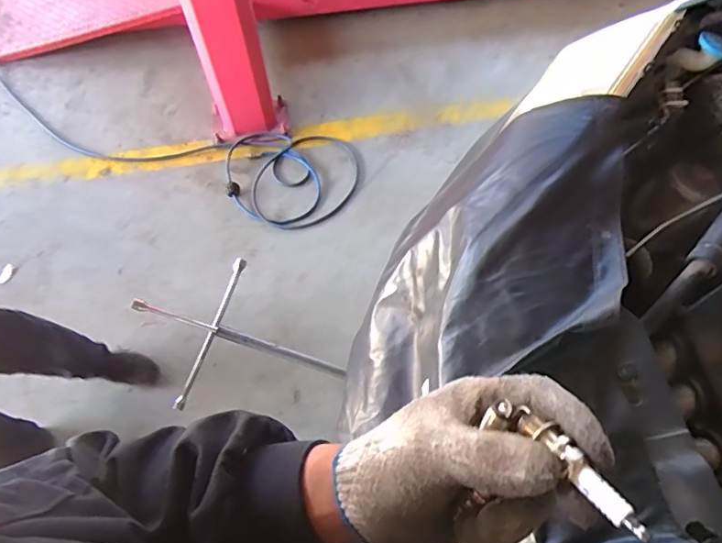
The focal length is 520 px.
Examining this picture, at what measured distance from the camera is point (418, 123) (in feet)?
7.758

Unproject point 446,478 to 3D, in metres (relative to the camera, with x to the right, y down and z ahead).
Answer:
(0.041, 0.100, 0.247)

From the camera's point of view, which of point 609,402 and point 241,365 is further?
point 241,365

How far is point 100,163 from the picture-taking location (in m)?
2.319

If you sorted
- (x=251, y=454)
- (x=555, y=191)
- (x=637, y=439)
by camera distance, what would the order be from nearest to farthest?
(x=251, y=454), (x=637, y=439), (x=555, y=191)

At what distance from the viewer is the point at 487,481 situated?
0.236 m

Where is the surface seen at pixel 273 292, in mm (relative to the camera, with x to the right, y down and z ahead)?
(-328, 79, 1974)

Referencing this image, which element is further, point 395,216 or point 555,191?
point 395,216

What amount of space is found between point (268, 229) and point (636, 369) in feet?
5.563

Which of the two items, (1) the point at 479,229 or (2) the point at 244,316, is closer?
(1) the point at 479,229

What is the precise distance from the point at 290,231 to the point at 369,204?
1.117 ft

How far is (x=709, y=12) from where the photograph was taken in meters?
0.844

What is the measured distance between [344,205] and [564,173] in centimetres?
147.0

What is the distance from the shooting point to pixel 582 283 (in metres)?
0.682

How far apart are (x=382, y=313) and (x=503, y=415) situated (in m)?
0.746

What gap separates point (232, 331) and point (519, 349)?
1.058 meters

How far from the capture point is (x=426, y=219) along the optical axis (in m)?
1.034

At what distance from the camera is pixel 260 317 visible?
1874mm

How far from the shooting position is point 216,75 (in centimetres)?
214.1

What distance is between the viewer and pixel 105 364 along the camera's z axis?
1.612 meters

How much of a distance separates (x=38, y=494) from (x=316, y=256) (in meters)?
1.734

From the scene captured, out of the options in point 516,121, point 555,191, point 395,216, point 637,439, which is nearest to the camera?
point 637,439

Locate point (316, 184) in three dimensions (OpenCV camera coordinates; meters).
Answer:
(-0.188, -0.367, 2.241)
